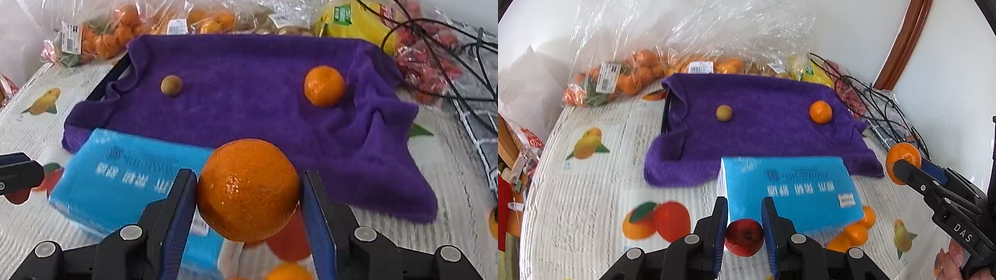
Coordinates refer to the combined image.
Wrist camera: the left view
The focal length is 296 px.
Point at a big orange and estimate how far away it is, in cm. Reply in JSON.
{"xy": [249, 190], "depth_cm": 10.4}
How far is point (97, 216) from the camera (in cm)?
18.1
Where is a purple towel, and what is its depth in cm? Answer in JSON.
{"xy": [243, 103], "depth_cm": 33.9}
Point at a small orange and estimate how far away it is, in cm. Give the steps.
Location: (324, 86)
Endpoints: (304, 86), (346, 86)
Size in the image = 346 - 304 = 42 px
True size ≈ 4.6 cm
Distance = focal length × true size / size in the image = 296 × 4.6 / 42 = 32.4 cm
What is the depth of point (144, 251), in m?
0.073
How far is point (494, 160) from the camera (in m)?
0.212
